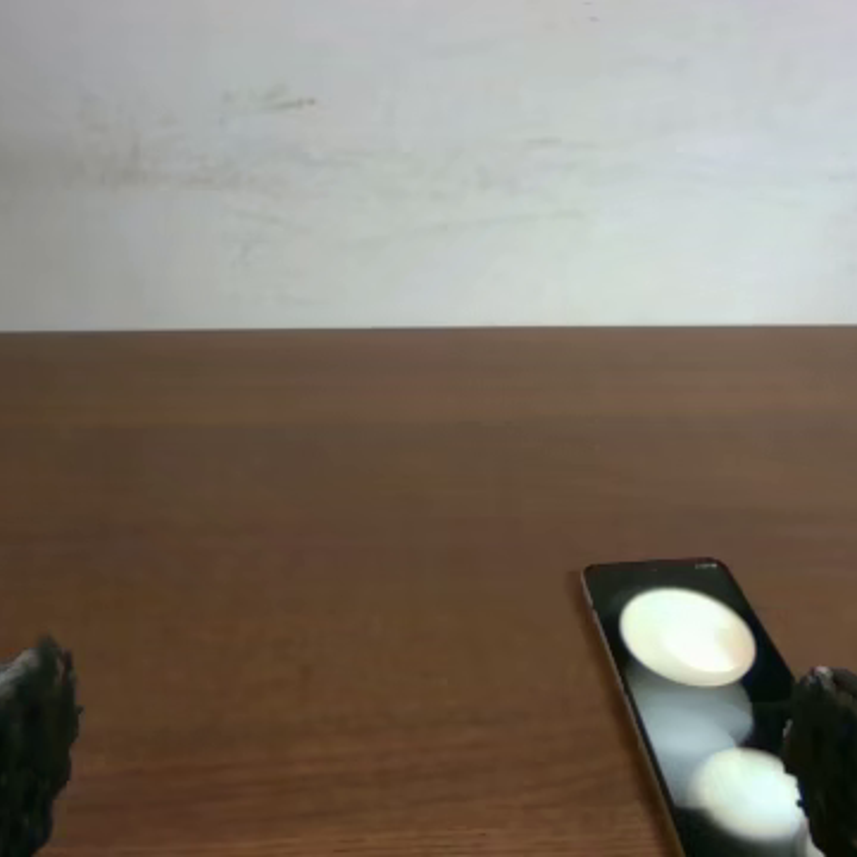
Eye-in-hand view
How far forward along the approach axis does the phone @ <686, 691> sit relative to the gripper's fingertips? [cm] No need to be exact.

16

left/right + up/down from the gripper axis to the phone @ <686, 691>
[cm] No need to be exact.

right: 9, down: 15

